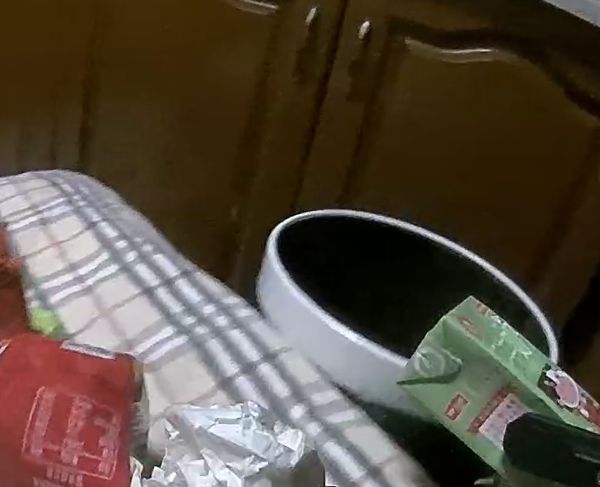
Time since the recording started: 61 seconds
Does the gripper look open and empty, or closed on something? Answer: It looks closed on a green carton.
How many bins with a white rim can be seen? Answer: Just one
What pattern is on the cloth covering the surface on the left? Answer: A plaid or checked pattern
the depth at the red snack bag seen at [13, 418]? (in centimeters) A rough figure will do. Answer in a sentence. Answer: The red snack bag seen at [13, 418] sits about 13 cm away.
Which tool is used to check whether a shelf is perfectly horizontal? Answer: A spirit level
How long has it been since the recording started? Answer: 61 seconds
